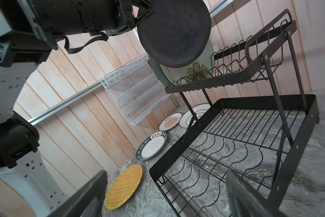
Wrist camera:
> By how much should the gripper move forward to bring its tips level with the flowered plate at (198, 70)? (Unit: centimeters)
34.1 centimeters
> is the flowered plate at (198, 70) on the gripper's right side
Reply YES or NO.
YES
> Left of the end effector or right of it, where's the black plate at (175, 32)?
right
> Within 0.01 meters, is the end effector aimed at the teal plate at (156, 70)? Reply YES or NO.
NO
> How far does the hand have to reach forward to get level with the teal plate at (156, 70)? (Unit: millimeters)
305 millimeters
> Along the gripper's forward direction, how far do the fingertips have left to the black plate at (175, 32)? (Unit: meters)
0.274 meters
